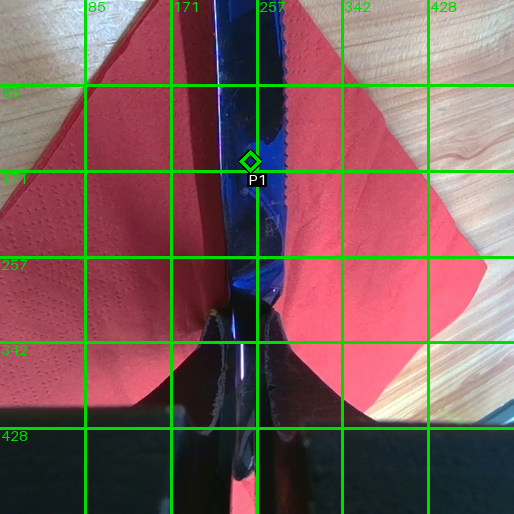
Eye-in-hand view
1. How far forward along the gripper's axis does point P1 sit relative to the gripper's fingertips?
1.1 centimeters from the fingertips.
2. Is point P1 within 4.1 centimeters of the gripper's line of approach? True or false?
false
